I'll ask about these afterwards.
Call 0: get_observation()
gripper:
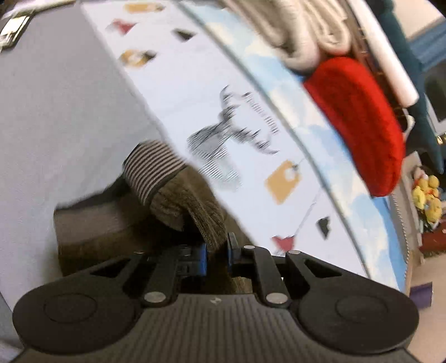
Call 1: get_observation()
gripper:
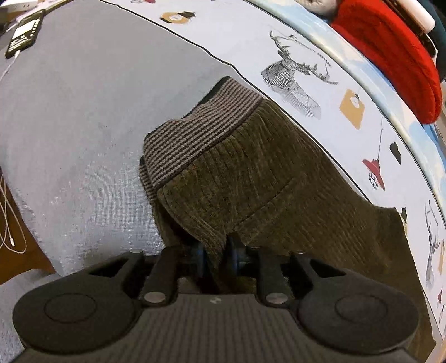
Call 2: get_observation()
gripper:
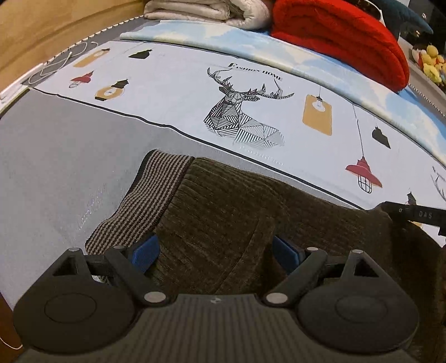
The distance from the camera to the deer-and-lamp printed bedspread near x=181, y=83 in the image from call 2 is 35.7 cm.
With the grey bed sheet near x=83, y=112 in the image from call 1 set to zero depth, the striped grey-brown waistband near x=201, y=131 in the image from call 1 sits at -3.7 cm.
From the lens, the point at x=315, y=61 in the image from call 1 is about 36.4 cm away.
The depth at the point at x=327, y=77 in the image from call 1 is 35.7 cm.
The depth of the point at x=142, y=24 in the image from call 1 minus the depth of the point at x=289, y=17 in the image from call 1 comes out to -14.5 cm.
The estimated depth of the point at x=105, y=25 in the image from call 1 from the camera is 25.4 cm.
